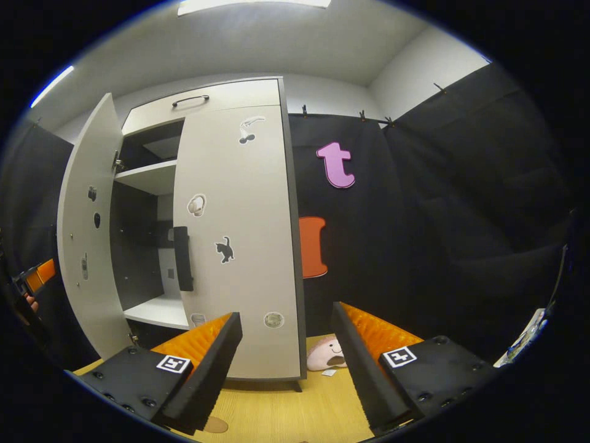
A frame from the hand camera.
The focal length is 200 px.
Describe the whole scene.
A tall pale cabinet with stickers on its front stands on a wood-coloured floor, with its left door open to show the shelves inside. Black cloth hangs around it, with a pink letter t and an orange shape to the right of the cabinet. The dark and orange jaws of a gripper reach in from the bottom of the view.
Quick one: point (355, 169) or the point at pixel (326, 373), which is farther out from the camera?
Point (355, 169).
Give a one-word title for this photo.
Cabinet
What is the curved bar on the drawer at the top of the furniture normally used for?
It is a handle used for pulling the drawer open.
